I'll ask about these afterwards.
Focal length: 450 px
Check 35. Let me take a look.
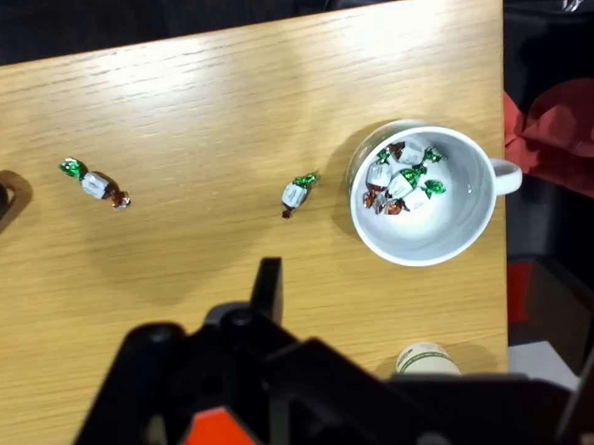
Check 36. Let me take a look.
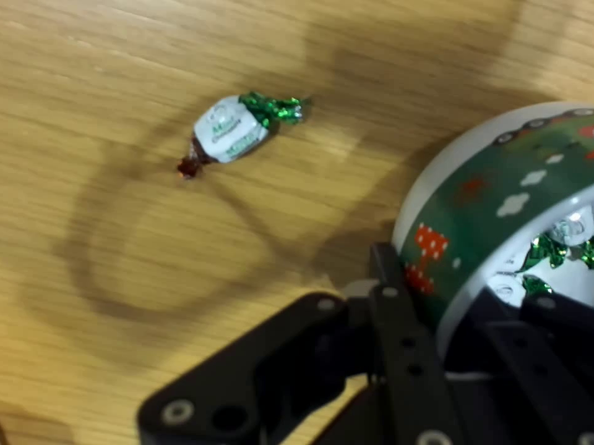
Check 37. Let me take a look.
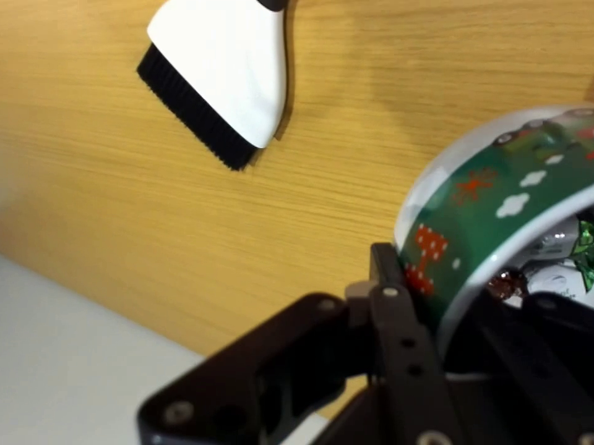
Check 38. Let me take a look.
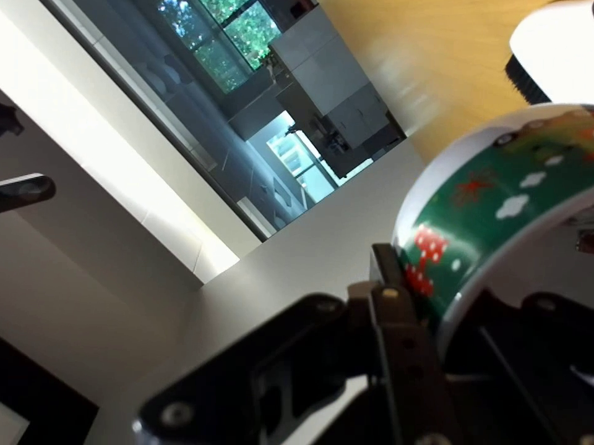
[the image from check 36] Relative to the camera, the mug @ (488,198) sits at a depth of 11.1 cm.
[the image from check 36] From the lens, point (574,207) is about 9.2 cm away.
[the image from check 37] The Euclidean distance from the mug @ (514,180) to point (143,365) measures 107.8 cm.
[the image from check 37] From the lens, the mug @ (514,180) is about 11.1 cm away.
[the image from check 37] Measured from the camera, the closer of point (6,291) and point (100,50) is point (100,50).
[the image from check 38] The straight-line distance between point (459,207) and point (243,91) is 481.3 cm.
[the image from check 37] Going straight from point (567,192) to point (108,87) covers 57.4 cm.
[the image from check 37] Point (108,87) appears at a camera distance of 56.7 cm.
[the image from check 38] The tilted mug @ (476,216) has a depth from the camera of 11.5 cm.
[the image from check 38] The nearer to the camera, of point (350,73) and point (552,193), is point (552,193).
